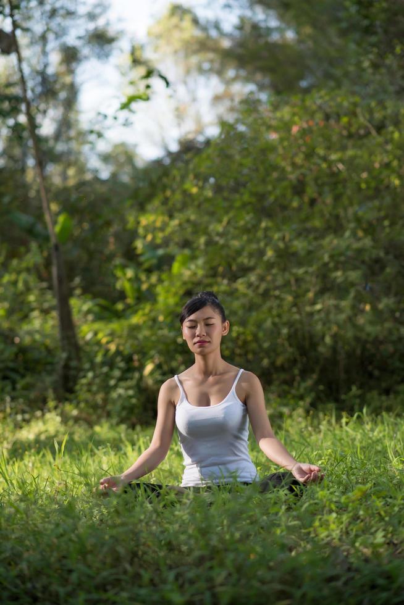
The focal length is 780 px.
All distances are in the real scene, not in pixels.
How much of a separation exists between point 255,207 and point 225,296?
3.28 feet

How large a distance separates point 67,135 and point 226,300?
14.3 meters

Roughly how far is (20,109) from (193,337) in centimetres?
640

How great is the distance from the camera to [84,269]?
48.3ft

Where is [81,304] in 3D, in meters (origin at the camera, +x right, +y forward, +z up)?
(-1.71, 11.01, -0.02)

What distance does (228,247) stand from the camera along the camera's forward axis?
8.18m

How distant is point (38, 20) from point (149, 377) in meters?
6.44

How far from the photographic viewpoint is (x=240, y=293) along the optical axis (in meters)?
8.03

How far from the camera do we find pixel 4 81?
1722 centimetres

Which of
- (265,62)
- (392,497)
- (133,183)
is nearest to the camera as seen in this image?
(392,497)

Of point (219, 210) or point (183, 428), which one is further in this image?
point (219, 210)

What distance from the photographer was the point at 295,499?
3.61 m

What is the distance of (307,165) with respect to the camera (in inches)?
313

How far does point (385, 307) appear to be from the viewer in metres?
7.62

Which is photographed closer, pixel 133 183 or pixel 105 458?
pixel 105 458

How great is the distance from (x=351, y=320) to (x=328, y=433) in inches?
83.0

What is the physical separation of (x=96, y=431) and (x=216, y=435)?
4.21 metres

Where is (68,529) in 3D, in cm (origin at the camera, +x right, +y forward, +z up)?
(-54, 316, -93)

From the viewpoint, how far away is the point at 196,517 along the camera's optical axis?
3152mm

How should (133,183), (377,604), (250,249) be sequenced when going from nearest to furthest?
(377,604) < (250,249) < (133,183)

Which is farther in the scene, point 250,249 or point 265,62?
point 265,62

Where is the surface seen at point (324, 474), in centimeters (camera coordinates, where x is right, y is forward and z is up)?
(57, 361, -80)

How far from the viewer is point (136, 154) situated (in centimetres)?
3603
